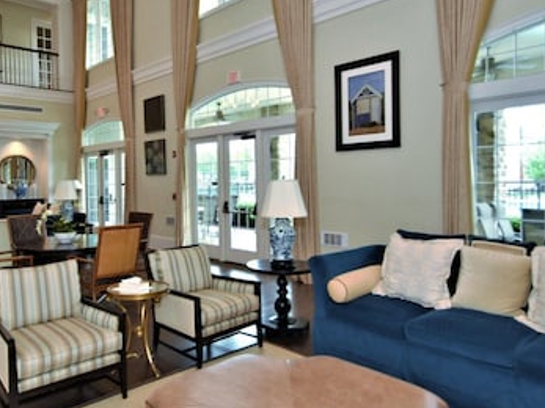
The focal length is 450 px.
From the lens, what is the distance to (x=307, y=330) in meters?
4.26

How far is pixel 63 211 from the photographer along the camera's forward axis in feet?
19.3

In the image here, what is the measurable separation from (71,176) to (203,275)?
27.3 ft

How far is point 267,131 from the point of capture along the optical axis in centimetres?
649

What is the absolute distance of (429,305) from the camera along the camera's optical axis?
11.1ft

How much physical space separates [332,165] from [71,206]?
3.51m

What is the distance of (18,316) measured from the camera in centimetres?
301

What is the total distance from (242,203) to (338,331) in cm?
384

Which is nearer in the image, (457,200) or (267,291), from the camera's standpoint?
(457,200)

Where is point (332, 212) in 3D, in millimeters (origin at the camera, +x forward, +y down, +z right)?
(5762, 84, 719)

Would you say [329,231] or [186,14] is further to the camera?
[186,14]

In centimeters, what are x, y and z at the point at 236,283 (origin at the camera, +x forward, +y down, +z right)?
(390, 65, -32)

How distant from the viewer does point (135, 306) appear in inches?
185

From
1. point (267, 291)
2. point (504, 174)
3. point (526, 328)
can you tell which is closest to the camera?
point (526, 328)

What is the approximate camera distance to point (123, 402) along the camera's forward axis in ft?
9.77

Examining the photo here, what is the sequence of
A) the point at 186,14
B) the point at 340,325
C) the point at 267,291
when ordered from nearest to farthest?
the point at 340,325 → the point at 267,291 → the point at 186,14

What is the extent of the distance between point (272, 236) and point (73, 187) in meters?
3.72

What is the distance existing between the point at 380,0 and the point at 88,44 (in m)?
7.95

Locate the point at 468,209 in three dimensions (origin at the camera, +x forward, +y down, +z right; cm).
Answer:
(452, 3, 184)

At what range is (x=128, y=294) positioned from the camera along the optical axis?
331cm

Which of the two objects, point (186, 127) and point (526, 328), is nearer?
point (526, 328)

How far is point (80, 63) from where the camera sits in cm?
1039

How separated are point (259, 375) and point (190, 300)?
1131 millimetres
